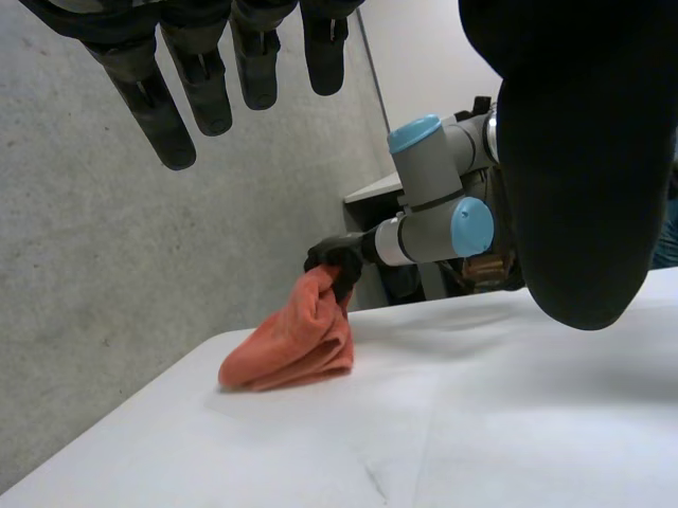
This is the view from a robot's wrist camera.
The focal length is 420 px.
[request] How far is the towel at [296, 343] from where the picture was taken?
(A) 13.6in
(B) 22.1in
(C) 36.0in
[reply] (B)
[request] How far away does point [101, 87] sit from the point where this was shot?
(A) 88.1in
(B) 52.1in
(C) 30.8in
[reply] (C)
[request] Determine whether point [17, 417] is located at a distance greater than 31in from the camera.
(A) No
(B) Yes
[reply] (A)
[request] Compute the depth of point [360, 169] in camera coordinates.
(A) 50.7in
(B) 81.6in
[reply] (B)
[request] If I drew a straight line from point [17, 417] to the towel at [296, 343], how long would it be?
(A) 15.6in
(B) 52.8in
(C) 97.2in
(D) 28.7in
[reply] (A)
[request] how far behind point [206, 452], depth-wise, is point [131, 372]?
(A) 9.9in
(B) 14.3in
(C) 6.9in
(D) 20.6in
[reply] (A)
